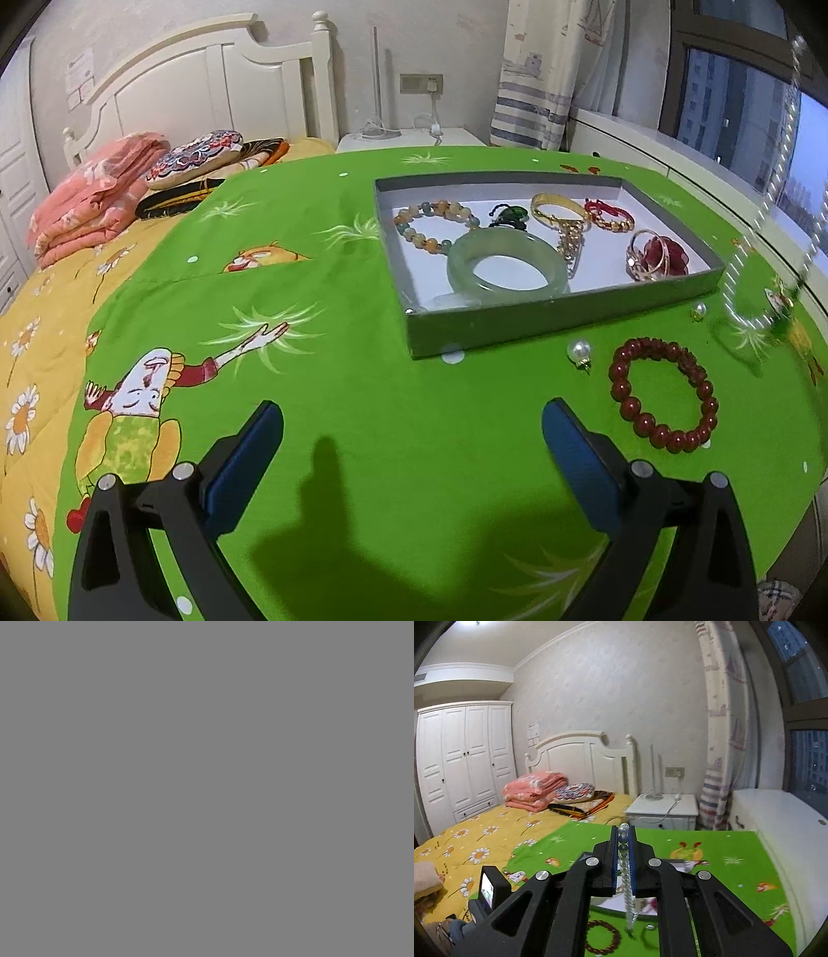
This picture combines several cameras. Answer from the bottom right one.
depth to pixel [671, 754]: 134.0 cm
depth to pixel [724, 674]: 53.0 cm
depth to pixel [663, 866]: 7.1 cm
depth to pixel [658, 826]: 110.3 cm
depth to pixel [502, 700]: 198.8 cm
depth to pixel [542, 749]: 178.6 cm
